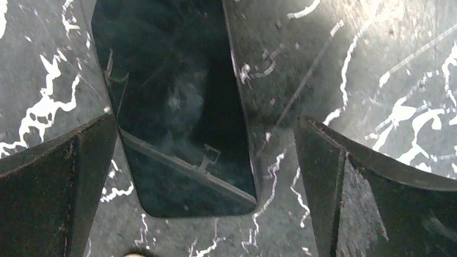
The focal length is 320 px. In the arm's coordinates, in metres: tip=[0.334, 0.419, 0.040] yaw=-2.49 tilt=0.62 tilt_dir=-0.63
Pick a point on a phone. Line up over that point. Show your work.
Phone: pixel (169, 89)
Spot straight below the gripper: (210, 110)
Gap right in the image ≈ -0.021 m
Gap up in the image ≈ 0.011 m
Image right, in the arm's axes = (cos(yaw), sin(yaw)) = (cos(-2.49), sin(-2.49)) = (-0.795, -0.606)
Image up, in the arm's axes = (-sin(yaw), cos(yaw)) = (0.606, -0.795)
Move = gap right * image right + gap up * image up = -0.021 * (-0.795, -0.606) + 0.011 * (0.606, -0.795) = (0.023, 0.004) m
New position = tip + move = (0.334, 0.419) + (0.023, 0.004) = (0.357, 0.423) m
Distance to move = sqrt(0.023^2 + 0.004^2) = 0.023 m
Lined up before moving (within 0.02 m)? 0.023 >= 0.02, so no
